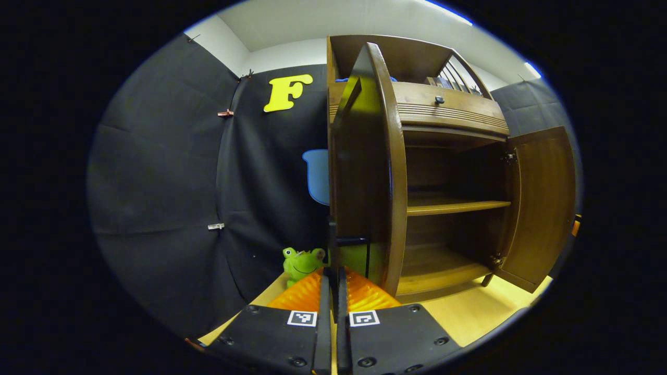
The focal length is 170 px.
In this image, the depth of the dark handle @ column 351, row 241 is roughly 13 centimetres.
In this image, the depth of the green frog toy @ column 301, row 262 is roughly 49 centimetres.
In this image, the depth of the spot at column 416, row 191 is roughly 72 centimetres.
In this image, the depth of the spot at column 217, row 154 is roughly 74 centimetres.
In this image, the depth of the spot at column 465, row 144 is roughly 47 centimetres.
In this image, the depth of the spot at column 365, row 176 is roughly 16 centimetres.
